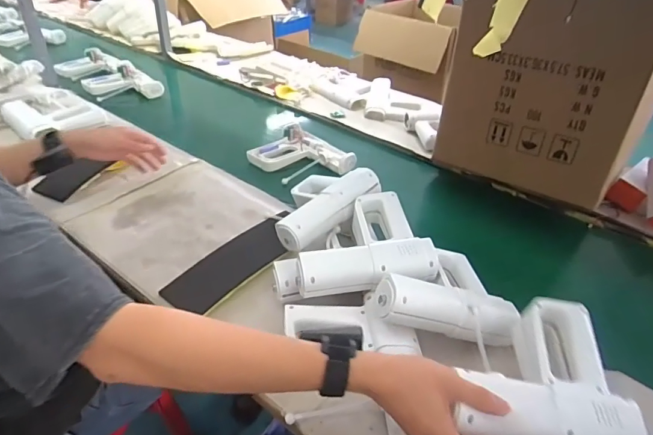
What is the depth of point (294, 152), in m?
1.024
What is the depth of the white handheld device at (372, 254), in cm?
69.8
